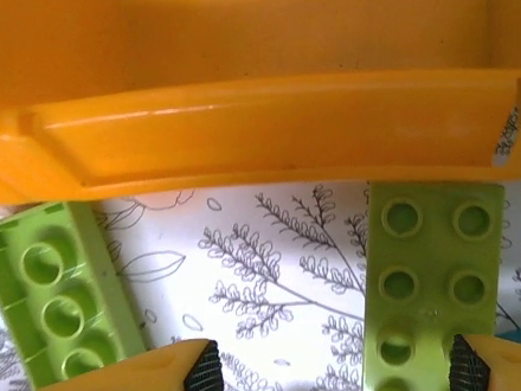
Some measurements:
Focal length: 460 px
Relative to the lime two-by-four brick seen at <431, 277>, the orange bin seen at <280, 123> is on the left in the image.
Gripper direction (vertical, image) to get closer to the orange bin seen at <280, 123>: up.
Vertical direction in the photo, the orange bin seen at <280, 123> to the lime two-by-four brick seen at <431, 277>: down.
